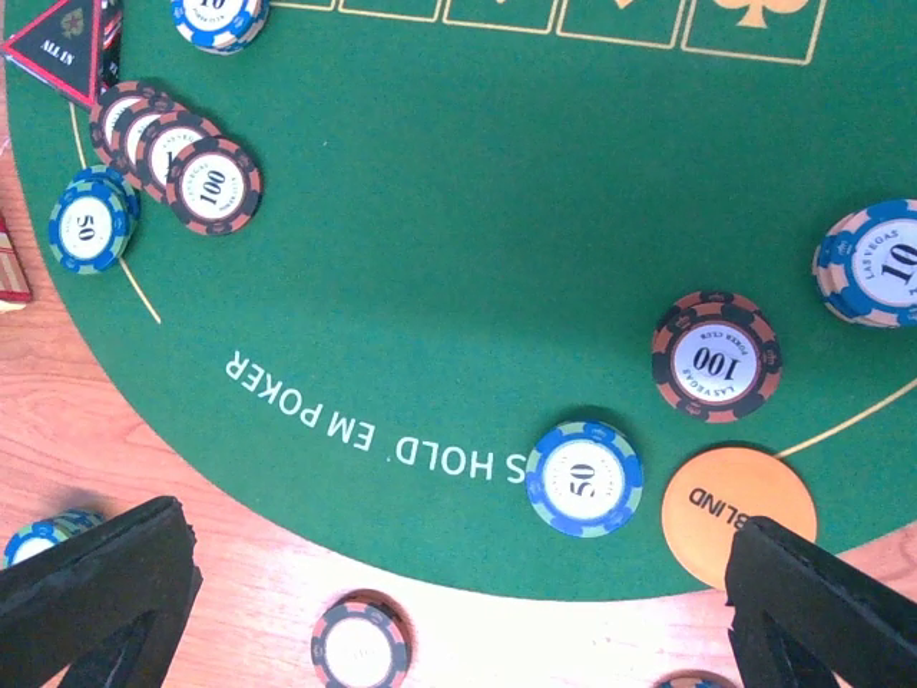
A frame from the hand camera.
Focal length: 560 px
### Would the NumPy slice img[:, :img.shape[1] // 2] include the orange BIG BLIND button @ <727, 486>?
no

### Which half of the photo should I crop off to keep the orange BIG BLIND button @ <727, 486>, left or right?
left

